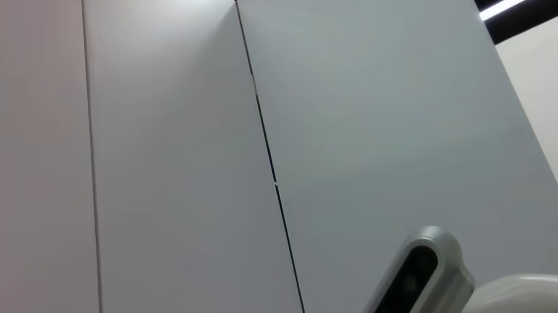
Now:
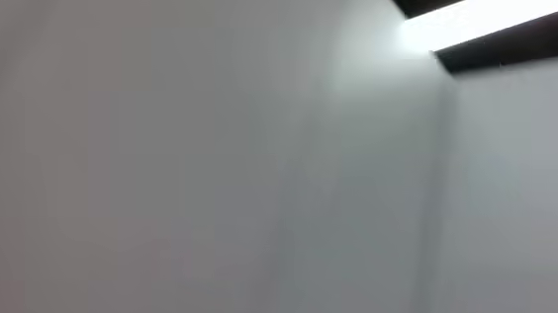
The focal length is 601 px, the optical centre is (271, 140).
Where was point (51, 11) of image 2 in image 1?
out of view
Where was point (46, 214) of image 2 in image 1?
out of view
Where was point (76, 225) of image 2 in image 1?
out of view
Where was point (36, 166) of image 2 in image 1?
out of view
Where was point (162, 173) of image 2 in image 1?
out of view
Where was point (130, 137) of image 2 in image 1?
out of view
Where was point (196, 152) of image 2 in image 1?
out of view
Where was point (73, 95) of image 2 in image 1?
out of view
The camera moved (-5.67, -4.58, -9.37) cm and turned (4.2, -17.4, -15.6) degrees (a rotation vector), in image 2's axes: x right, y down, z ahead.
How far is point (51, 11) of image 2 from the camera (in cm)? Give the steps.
Match in image 1: out of view, so can't triangulate
Depth by eye: about 42.8 cm
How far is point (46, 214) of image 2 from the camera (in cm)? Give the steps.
Match in image 1: out of view, so can't triangulate
Depth by eye: about 39.9 cm
